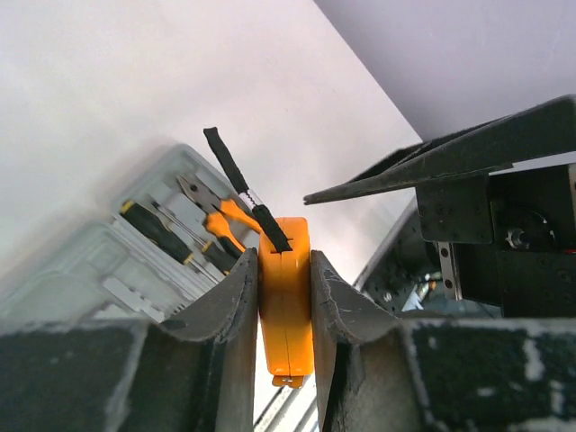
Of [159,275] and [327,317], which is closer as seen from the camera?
[327,317]

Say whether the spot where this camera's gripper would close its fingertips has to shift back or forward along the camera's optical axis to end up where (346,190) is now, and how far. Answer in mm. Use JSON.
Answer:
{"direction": "forward", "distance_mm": 28}

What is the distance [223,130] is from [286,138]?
98 millimetres

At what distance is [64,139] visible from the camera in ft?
1.193

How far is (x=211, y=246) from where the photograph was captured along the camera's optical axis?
38.6 centimetres

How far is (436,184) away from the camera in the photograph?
206 mm

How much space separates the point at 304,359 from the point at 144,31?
0.474 m

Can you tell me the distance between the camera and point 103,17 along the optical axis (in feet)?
1.411

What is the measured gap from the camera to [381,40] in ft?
2.231

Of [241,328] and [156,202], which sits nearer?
[241,328]

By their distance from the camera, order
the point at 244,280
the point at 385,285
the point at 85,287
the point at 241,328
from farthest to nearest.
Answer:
the point at 385,285
the point at 85,287
the point at 244,280
the point at 241,328

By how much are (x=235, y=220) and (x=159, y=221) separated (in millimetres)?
88

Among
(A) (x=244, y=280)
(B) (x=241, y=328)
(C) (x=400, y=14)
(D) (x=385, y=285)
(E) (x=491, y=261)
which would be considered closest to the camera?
(B) (x=241, y=328)

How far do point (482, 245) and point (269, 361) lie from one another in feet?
0.464

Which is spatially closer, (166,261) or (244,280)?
(244,280)

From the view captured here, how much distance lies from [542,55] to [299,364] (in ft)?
2.133

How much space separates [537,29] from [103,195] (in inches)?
25.95

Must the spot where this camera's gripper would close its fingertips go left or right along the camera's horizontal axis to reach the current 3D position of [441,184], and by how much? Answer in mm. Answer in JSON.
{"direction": "right", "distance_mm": 90}

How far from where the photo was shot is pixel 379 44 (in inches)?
26.99

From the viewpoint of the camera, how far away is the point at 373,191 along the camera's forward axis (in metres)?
0.173

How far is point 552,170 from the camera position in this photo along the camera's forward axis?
6.45 inches

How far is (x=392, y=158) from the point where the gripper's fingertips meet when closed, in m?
0.115

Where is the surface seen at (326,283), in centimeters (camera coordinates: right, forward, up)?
(1.1, 10.5, -2.0)

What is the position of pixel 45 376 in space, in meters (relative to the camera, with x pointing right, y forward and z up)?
(-0.022, 0.031, -0.014)

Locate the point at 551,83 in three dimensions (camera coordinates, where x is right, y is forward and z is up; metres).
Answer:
(0.426, 0.566, 0.218)

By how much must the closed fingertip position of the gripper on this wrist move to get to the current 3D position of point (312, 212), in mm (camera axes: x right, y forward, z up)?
(34, 352, 24)

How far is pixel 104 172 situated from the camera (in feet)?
1.228
